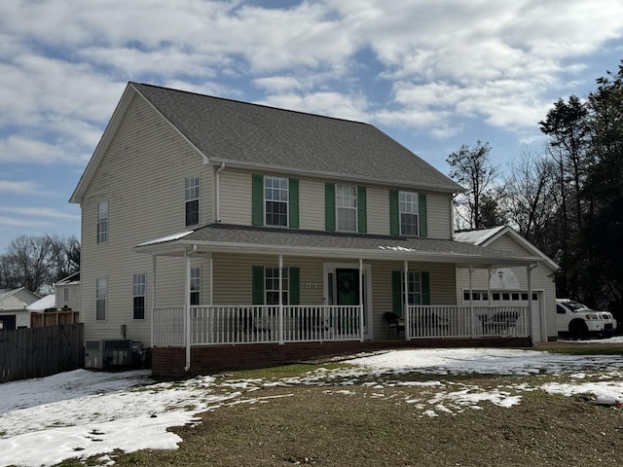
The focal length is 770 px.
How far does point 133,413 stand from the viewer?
1286cm

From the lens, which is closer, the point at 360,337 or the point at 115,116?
the point at 360,337

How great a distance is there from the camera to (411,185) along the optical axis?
24891 millimetres

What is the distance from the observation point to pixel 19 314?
5438cm

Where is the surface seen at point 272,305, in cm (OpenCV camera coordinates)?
(-99, 182, 1948)

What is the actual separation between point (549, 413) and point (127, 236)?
1640 centimetres

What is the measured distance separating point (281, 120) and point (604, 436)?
1796 cm

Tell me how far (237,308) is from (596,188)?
10.7 meters

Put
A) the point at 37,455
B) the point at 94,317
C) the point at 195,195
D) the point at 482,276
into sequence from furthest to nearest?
the point at 482,276 > the point at 94,317 > the point at 195,195 > the point at 37,455

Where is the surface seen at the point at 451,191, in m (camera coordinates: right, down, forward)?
(4.69, -1.42, 26.00)

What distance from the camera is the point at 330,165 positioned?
23.5 metres

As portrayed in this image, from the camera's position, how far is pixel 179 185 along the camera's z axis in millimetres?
22516

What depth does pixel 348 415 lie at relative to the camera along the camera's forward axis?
11.0 metres

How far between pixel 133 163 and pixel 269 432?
16.2 meters

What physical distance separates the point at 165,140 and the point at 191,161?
5.56ft

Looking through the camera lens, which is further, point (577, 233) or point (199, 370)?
point (577, 233)

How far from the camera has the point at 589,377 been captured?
14.4m

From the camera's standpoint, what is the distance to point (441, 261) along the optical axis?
76.2 ft

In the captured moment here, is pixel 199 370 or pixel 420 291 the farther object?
pixel 420 291

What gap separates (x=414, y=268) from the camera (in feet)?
81.6

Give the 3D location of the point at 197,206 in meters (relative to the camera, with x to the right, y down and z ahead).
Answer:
(-3.20, -0.75, 21.69)

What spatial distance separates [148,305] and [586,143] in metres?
29.4

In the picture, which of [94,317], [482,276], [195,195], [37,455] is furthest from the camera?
[482,276]
